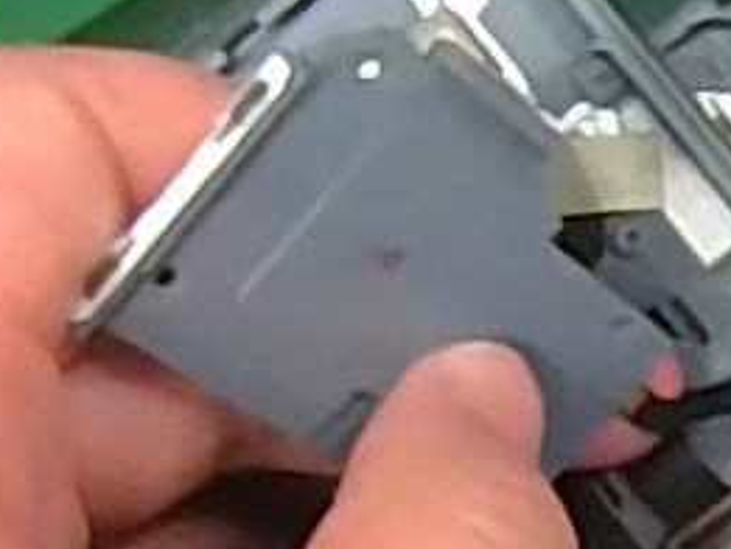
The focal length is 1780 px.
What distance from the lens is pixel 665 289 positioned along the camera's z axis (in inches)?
7.08

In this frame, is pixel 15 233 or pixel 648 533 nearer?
pixel 15 233

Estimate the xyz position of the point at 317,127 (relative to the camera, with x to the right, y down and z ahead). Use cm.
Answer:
(-0.3, -1.1, 13.4)

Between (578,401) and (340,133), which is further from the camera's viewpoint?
(578,401)

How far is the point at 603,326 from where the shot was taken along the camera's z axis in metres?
0.155

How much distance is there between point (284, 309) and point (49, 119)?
0.077 feet

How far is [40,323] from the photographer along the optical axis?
128 mm

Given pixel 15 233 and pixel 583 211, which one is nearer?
pixel 15 233

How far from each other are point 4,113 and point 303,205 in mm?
23

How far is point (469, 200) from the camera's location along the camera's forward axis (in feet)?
0.470

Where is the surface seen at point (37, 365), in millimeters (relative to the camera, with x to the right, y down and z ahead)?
(-23, 6, 128)

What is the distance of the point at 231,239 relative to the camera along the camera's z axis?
0.137m

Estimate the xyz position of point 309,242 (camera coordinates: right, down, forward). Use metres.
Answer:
(-0.004, -0.002, 0.140)

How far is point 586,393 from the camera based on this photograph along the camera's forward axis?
15.9cm

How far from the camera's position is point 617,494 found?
177mm

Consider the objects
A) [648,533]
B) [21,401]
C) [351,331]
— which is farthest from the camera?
[648,533]

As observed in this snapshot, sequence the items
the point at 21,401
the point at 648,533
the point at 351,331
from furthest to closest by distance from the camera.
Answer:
the point at 648,533 → the point at 351,331 → the point at 21,401

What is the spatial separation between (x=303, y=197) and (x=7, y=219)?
2.3cm

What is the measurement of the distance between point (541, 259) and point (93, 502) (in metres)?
0.042

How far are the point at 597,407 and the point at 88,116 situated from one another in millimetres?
54

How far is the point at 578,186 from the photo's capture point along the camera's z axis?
7.16 inches

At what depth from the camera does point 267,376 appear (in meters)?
0.145
